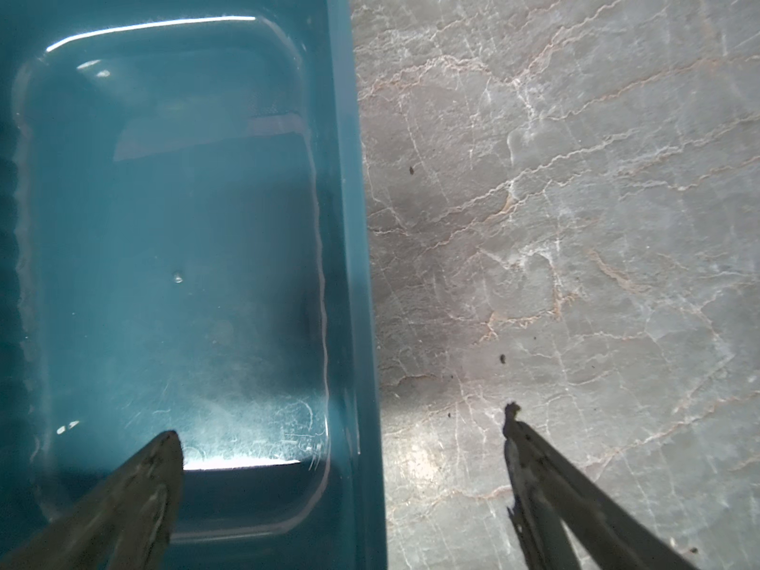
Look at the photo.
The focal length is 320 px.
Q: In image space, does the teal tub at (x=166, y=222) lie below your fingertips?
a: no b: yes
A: a: no
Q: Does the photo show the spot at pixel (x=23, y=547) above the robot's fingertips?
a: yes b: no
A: b: no
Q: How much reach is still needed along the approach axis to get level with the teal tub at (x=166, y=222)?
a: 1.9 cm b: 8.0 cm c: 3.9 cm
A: b: 8.0 cm
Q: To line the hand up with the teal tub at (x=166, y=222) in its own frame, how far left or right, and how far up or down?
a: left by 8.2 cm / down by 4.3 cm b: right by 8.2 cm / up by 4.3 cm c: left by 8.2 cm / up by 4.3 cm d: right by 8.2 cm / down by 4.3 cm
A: c: left by 8.2 cm / up by 4.3 cm
